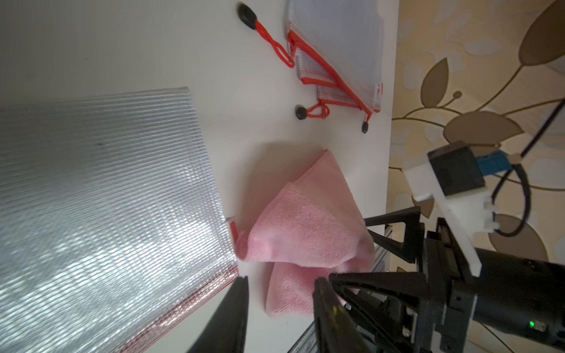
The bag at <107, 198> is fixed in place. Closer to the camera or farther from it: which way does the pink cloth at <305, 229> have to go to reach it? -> closer
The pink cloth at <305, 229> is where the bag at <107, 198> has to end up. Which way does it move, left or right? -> right
